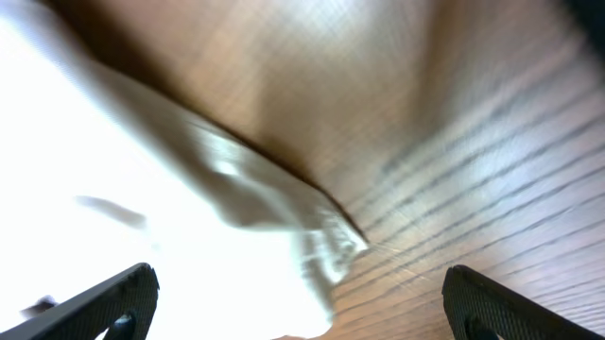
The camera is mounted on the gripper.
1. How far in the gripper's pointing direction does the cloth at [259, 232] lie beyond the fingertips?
~5.3 cm
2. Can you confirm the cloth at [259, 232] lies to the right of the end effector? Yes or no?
no
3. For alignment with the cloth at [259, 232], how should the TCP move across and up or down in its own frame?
left 2.0 cm / down 2.1 cm
